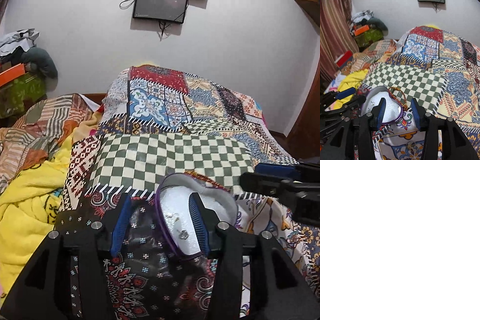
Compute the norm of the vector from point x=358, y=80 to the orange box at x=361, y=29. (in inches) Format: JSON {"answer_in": 45.1}
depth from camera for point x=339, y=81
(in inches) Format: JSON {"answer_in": 21.1}
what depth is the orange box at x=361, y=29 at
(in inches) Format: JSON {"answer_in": 38.1}
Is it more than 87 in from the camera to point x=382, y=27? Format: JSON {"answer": false}
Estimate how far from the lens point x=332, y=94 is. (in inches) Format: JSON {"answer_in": 4.9}
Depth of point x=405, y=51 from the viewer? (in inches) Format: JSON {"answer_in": 15.3}
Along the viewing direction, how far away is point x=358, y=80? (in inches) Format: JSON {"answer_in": 13.9}
